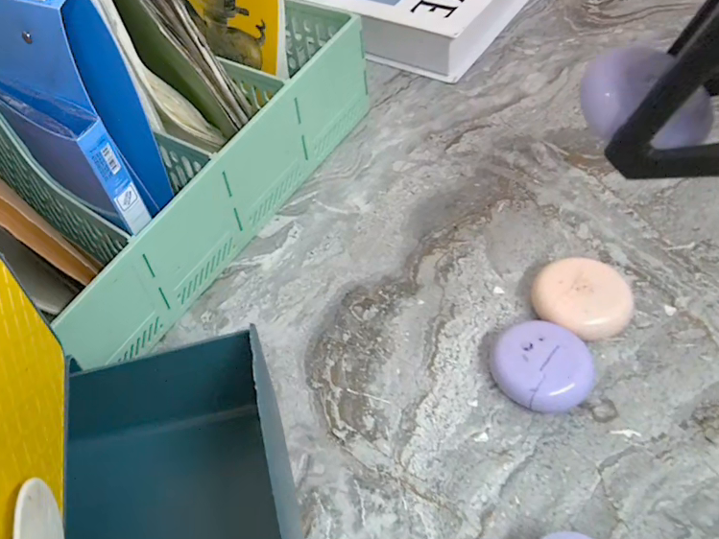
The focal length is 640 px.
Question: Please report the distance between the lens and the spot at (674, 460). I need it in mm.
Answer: 402

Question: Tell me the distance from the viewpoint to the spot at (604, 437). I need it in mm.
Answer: 409

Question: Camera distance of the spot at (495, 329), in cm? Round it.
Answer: 45

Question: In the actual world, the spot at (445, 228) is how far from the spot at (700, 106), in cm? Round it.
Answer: 23

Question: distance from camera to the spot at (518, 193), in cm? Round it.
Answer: 51

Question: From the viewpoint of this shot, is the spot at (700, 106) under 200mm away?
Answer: No

